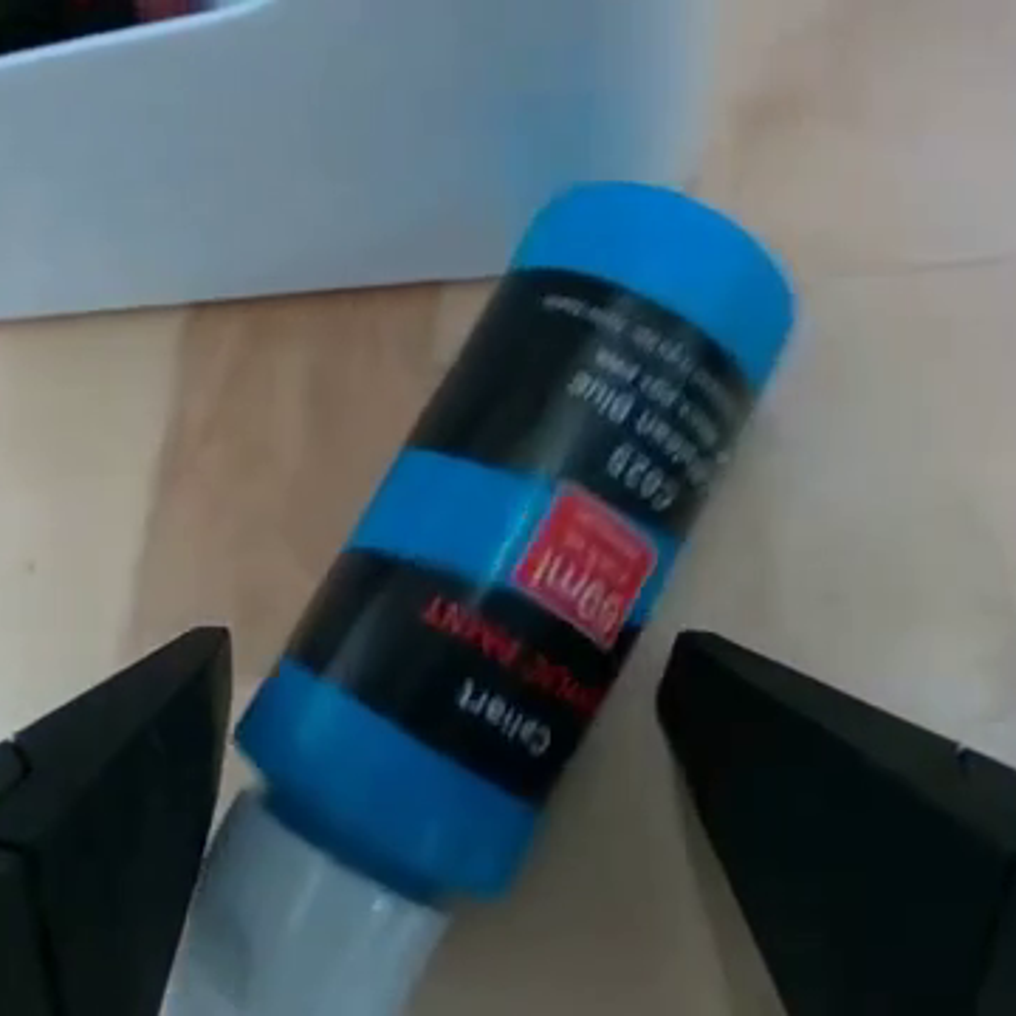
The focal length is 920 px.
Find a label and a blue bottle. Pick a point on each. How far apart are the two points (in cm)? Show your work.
Label: at (591, 404), depth ≈ 9.6 cm
Blue bottle: at (421, 706), depth ≈ 9.1 cm
Difference in the image plane ≈ 3.5 cm
Depth difference = 9.6 - 9.1 = 0.5 cm
Distance = √(difference in the image plane² + depth difference²) = √(3.5² + 0.5²) = 3.5 cm
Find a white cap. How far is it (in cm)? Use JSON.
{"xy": [309, 944], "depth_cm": 9.1}
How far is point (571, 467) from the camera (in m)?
0.094
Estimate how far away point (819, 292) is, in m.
0.124
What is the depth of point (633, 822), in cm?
11.1
